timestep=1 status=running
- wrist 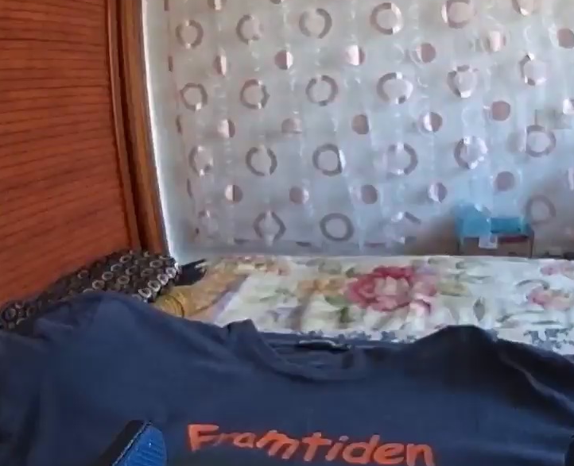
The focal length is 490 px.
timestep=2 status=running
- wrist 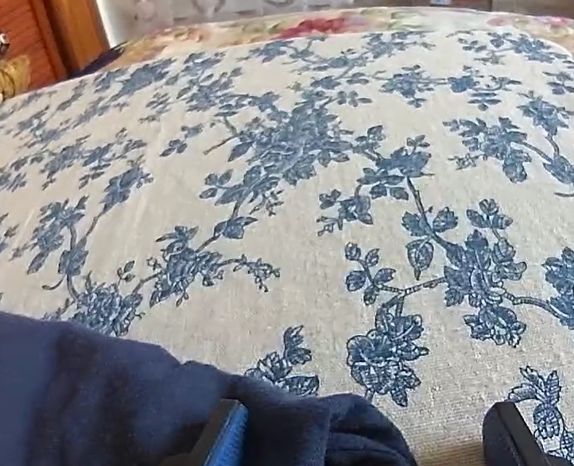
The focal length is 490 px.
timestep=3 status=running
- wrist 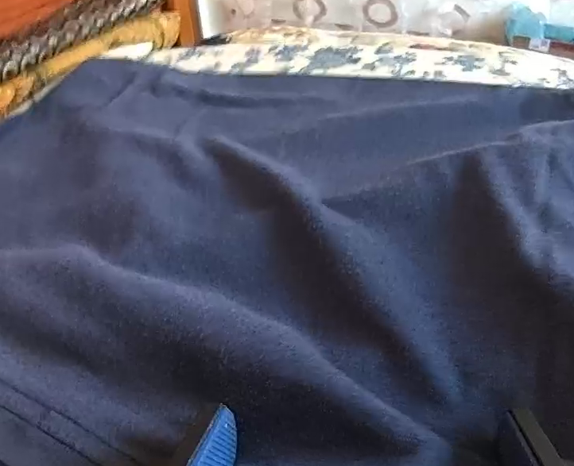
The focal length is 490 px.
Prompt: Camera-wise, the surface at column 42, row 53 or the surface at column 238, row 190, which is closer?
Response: The surface at column 238, row 190.

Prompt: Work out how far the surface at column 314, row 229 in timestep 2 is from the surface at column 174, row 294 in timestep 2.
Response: 5.9 cm.

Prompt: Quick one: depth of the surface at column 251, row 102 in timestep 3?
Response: 30.7 cm.

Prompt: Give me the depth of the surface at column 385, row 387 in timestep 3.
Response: 12.4 cm.

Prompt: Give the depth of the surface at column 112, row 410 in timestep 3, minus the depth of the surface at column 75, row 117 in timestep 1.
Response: -106.2 cm.

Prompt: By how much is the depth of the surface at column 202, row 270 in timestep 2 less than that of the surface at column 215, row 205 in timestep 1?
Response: 223.0 cm.

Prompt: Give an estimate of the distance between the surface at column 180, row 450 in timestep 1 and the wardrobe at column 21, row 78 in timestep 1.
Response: 100.2 cm.

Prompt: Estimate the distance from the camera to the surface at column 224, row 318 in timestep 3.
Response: 14.5 cm.

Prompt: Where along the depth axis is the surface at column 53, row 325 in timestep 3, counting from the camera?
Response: 15.7 cm.

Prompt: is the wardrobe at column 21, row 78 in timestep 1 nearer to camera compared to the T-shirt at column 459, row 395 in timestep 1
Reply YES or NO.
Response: NO.

